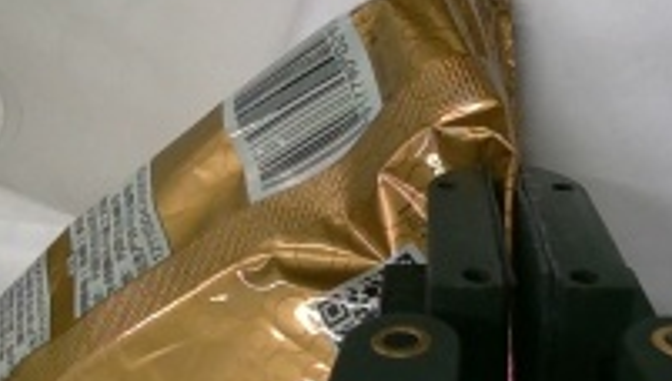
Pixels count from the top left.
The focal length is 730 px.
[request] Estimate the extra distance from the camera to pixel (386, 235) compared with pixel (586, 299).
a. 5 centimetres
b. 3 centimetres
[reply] b
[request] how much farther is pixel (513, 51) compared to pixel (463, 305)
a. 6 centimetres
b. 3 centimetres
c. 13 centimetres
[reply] a
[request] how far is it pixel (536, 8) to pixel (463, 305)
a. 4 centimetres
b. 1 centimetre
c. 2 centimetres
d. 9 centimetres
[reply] d
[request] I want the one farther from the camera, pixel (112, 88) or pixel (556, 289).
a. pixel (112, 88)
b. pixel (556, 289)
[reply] a
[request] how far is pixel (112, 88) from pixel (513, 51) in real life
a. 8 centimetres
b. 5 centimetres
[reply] a
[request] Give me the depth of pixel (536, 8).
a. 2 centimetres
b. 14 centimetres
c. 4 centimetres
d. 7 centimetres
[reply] b
